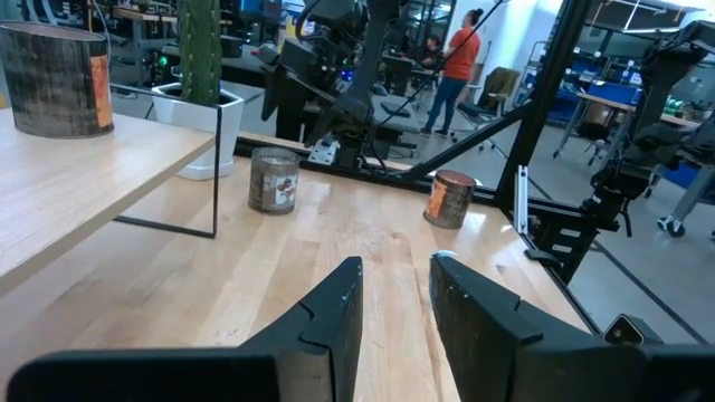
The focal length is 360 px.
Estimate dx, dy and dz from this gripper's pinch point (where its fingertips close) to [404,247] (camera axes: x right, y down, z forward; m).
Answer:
(0.061, 0.048, 0.465)

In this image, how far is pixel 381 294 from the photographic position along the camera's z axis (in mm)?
458

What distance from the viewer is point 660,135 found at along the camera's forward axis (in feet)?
2.322

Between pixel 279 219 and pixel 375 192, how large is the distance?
24.5cm

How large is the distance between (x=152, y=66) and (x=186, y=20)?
12.180 ft

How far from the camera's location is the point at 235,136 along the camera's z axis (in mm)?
665

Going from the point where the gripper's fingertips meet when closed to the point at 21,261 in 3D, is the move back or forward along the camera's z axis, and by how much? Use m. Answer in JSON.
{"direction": "forward", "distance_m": 0.079}

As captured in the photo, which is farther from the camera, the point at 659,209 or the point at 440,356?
the point at 659,209

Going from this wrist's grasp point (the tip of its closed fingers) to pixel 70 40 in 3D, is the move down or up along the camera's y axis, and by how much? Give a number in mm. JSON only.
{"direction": "up", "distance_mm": 159}

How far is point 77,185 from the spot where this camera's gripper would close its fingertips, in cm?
27.0

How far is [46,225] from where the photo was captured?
21.9 centimetres

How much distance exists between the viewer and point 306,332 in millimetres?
62

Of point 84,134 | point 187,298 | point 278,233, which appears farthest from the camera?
point 278,233

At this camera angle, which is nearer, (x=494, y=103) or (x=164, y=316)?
(x=164, y=316)

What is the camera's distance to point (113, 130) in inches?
14.81

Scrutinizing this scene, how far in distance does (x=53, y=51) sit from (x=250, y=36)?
945 millimetres

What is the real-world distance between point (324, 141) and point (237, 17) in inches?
19.39

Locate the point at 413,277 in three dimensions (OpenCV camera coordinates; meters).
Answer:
(0.075, 0.102, 0.505)

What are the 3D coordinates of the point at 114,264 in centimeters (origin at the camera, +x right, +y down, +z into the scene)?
(-27.8, 6.7, 40.6)

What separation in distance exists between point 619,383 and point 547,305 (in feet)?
1.768

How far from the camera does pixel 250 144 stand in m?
0.818

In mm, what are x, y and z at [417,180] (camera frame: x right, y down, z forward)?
(127, -55, 811)

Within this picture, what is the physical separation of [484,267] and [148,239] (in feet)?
1.579

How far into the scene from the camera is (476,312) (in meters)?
0.073

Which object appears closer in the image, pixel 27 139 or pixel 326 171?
pixel 27 139

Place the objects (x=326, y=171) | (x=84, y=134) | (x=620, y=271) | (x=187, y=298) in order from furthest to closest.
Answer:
(x=620, y=271)
(x=326, y=171)
(x=187, y=298)
(x=84, y=134)

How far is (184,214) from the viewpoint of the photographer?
52.9 centimetres
